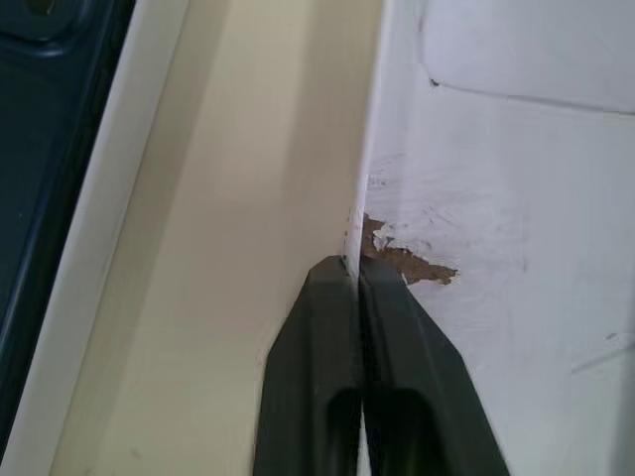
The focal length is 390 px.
So how far away from us is point column 382, row 175 in this picture?
A: 11 cm
B: 5 cm
A: 11 cm
Estimate the distance between the camera and point column 131, row 319.
A: 1 cm
B: 2 cm
C: 5 cm
D: 11 cm
D: 11 cm
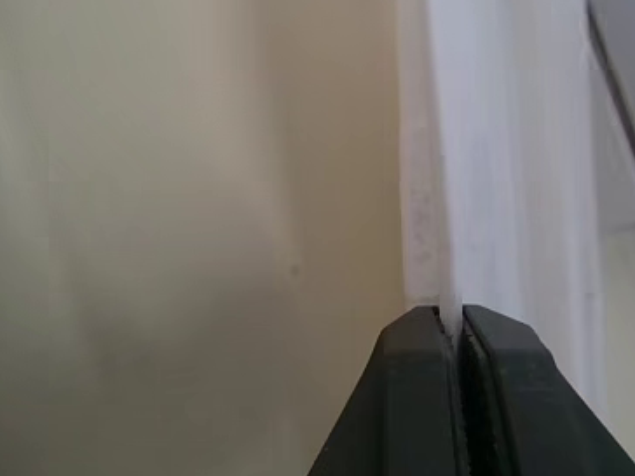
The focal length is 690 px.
So how far away from us is point column 20, row 164 in this picture?
A: 20 cm
B: 10 cm
C: 40 cm
D: 82 cm
B: 10 cm
Estimate the distance between the camera and point column 185, row 79.
A: 20 cm
B: 34 cm
C: 7 cm
D: 12 cm
D: 12 cm
